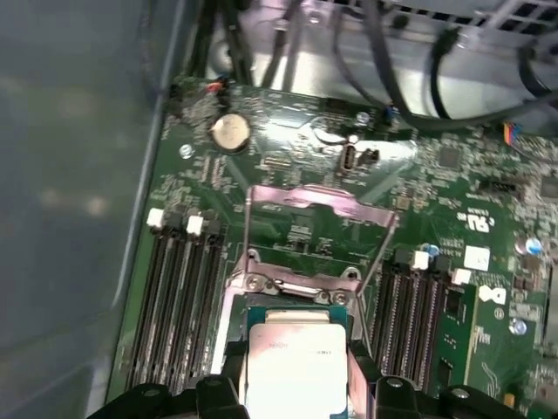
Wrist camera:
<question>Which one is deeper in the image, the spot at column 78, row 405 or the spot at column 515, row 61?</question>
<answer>The spot at column 515, row 61</answer>
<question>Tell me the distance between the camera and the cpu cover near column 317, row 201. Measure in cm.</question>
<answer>Around 19cm</answer>
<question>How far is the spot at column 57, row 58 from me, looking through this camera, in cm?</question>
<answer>Around 11cm</answer>
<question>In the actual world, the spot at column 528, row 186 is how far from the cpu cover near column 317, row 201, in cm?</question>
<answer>Around 12cm</answer>
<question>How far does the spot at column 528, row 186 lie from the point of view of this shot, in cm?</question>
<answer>Around 19cm</answer>
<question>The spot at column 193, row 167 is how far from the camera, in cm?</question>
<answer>Around 19cm</answer>
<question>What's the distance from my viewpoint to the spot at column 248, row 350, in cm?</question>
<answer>Around 15cm</answer>
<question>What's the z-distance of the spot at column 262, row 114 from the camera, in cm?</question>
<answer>Around 20cm</answer>
